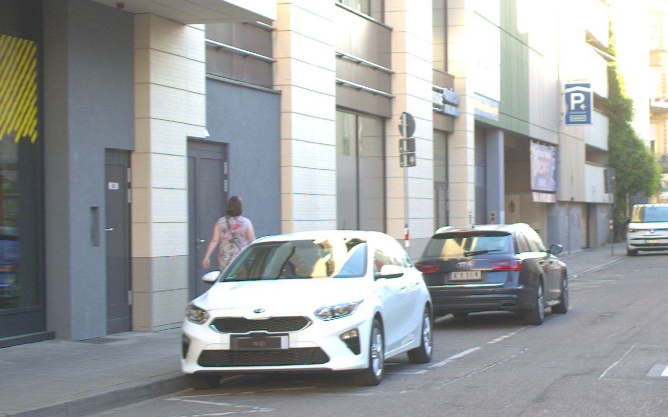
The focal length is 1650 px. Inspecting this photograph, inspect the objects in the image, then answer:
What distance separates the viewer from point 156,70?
66.6ft

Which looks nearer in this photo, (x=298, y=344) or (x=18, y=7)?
(x=298, y=344)

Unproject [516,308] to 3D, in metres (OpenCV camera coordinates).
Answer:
(2.60, 1.41, 23.43)

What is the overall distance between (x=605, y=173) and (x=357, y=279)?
53.7 meters

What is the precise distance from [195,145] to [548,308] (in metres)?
5.71

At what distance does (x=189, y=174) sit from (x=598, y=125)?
46.4 meters

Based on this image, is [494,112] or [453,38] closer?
[453,38]

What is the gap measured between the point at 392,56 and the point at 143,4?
14.7m

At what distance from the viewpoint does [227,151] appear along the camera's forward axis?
2307cm

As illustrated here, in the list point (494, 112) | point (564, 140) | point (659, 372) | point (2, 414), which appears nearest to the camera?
point (2, 414)

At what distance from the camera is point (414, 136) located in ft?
112

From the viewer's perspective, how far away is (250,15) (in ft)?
67.6

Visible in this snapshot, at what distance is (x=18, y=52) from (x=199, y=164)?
432cm

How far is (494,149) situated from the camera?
152 ft

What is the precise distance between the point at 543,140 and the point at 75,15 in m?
38.9

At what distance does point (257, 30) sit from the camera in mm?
24879

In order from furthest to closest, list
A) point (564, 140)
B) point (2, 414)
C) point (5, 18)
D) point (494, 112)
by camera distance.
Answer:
point (564, 140) > point (494, 112) > point (5, 18) > point (2, 414)

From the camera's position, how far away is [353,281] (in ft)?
49.9

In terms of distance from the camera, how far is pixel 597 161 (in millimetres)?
65268

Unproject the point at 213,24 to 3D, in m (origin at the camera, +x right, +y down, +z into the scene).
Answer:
(-1.60, -2.43, 21.98)

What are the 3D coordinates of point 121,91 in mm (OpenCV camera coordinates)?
(-2516, -1378, 19554)

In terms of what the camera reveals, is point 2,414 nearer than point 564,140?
Yes

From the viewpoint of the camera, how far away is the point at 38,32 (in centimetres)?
1823
